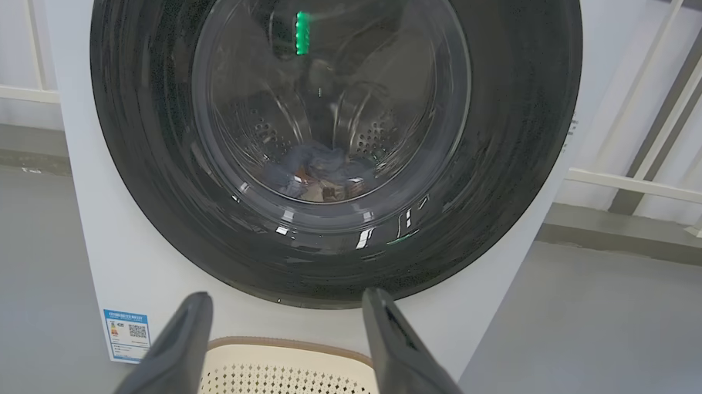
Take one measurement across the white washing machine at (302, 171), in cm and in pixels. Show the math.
True span: about 57.4 cm
Edges: (72, 171), (565, 171)
Span in the image = 565 - 72 = 493 px
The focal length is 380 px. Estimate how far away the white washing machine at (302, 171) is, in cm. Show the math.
Depth = focal length * true span / span in the image = 380 * 57.4 / 493 = 44.2 cm
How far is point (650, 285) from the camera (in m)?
1.139
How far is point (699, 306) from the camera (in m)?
1.062
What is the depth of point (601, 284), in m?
1.105
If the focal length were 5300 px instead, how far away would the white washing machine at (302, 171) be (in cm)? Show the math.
Depth = focal length * true span / span in the image = 5300 * 57.4 / 493 = 617.1 cm
